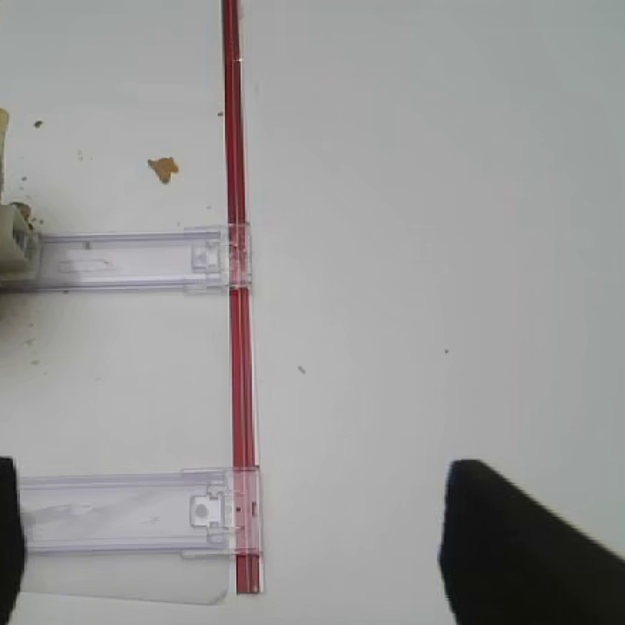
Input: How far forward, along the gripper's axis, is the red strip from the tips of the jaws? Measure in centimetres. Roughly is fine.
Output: 25
